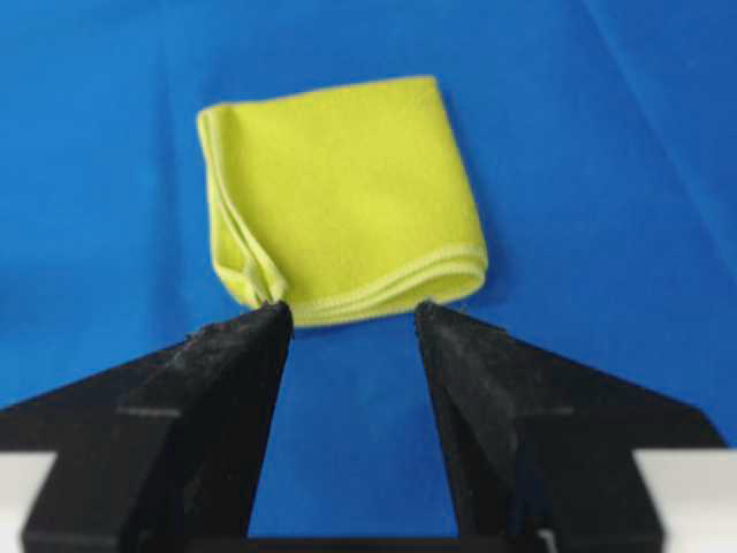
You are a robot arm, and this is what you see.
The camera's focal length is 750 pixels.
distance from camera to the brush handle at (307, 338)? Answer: not visible
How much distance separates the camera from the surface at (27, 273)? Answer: around 40.1 cm
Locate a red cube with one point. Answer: not visible
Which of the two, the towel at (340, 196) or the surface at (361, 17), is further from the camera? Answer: the surface at (361, 17)
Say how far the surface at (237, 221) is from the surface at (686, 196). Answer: around 23.2 cm
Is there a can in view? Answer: no
